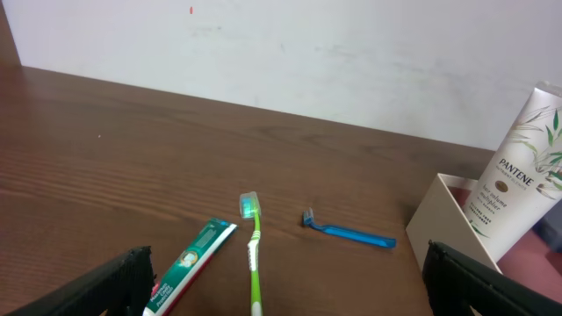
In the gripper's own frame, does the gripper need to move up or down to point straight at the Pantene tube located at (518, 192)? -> down
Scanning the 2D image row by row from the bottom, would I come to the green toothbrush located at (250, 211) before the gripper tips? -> no
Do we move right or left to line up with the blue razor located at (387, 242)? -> right
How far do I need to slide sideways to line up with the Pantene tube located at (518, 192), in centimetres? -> 18.9 centimetres to the right
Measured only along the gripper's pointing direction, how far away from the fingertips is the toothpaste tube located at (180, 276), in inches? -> about 3.9 inches
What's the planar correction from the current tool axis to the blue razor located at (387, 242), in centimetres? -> 12.1 centimetres to the right, 16.0 centimetres down
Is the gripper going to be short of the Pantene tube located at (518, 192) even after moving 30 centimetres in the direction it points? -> no
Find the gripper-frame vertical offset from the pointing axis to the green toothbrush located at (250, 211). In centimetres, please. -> 12.8 centimetres down
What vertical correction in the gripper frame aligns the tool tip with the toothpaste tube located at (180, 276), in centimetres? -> 12.2 centimetres down
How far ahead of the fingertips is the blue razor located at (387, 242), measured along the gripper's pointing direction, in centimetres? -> about 18.2 centimetres
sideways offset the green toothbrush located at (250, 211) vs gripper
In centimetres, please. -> 3.7 centimetres to the left
